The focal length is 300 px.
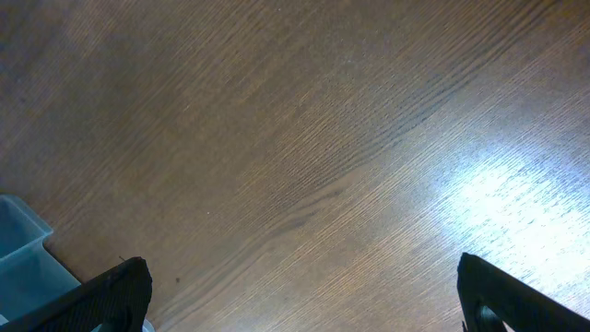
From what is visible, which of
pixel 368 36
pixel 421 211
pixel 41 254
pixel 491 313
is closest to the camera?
pixel 491 313

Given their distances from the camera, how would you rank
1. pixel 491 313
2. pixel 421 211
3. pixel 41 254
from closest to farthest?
pixel 491 313 < pixel 421 211 < pixel 41 254

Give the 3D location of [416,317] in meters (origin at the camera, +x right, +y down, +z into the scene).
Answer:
(0.138, 0.170, 0.331)

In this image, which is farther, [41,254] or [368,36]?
[41,254]

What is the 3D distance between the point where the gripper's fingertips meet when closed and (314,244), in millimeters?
235

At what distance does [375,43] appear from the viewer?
0.283 meters

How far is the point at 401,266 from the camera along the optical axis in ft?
1.054

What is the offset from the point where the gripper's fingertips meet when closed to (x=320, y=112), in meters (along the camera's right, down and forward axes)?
(0.028, -0.087, 0.202)

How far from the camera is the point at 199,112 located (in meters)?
0.305

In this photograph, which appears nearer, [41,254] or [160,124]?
[160,124]

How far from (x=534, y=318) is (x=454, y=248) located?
0.927ft

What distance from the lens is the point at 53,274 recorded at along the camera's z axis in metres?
0.342

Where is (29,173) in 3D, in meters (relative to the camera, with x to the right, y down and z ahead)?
(-0.291, 0.010, 0.328)

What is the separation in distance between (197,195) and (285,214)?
0.315 ft

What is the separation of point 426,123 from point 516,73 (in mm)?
93

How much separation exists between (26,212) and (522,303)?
1.455ft

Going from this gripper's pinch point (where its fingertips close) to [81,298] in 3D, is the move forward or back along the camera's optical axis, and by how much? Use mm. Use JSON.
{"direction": "back", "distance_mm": 28}

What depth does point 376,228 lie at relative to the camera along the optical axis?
315 millimetres

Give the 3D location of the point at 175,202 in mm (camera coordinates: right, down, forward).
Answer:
(-127, 41, 324)

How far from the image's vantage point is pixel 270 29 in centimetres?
28.6

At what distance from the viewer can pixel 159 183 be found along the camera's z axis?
0.321 meters

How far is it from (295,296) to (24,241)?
0.311 metres

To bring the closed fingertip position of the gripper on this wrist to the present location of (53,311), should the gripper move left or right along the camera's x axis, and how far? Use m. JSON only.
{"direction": "left", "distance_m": 0.049}

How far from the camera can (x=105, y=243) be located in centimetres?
33.8

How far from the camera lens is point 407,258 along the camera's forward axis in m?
0.319

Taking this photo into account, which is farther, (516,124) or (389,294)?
(389,294)

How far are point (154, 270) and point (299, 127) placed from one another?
23.2 centimetres
